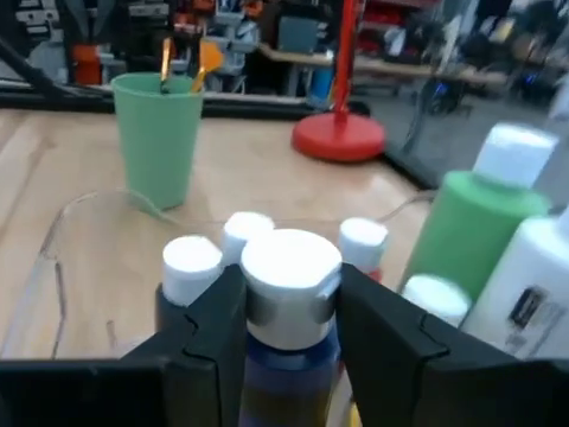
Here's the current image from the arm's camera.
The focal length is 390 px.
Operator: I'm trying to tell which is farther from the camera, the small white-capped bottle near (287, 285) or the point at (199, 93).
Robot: The point at (199, 93)
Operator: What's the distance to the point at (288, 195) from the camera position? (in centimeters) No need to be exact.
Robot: About 47 cm
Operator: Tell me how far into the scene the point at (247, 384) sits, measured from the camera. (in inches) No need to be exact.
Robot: About 4 in
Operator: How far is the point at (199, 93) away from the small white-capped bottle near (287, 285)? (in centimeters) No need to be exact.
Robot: About 29 cm
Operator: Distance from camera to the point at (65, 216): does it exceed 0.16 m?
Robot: Yes
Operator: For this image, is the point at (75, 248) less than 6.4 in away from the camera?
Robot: No
